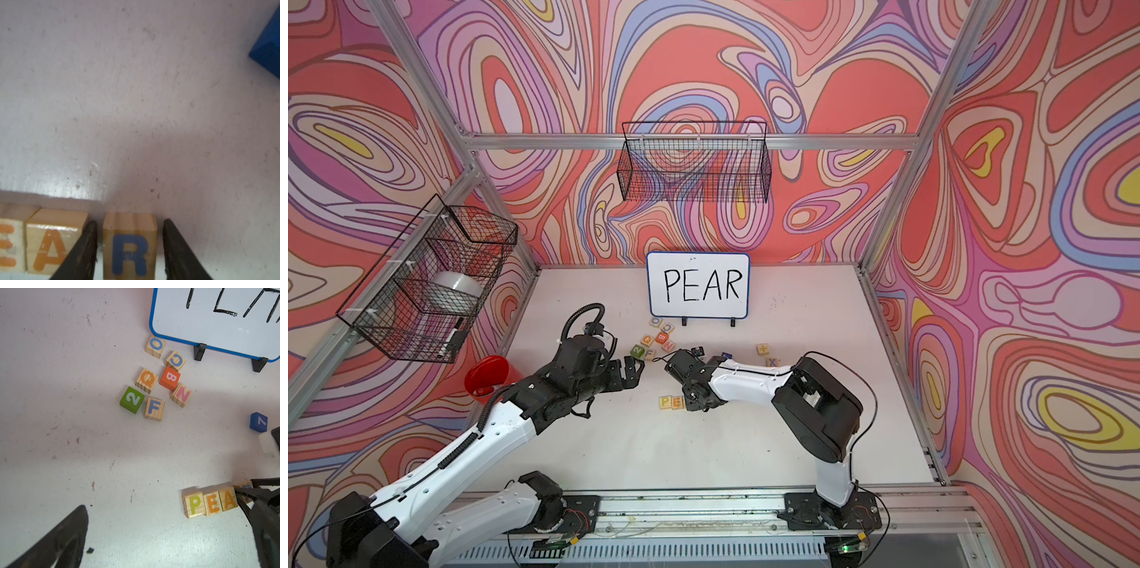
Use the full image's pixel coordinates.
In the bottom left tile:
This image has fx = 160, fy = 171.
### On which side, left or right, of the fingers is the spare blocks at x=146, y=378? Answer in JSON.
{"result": "left"}

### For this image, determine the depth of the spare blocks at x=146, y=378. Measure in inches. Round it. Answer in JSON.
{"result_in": 10}

